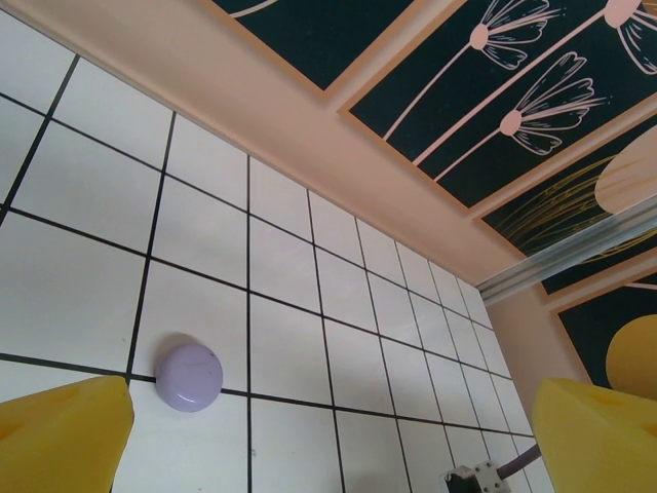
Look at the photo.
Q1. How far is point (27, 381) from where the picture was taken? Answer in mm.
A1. 234

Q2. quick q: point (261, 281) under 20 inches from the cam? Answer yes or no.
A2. Yes.

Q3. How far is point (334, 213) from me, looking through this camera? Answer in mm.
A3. 592

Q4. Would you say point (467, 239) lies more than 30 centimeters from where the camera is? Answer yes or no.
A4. Yes.

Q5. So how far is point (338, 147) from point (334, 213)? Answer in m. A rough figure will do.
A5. 0.09

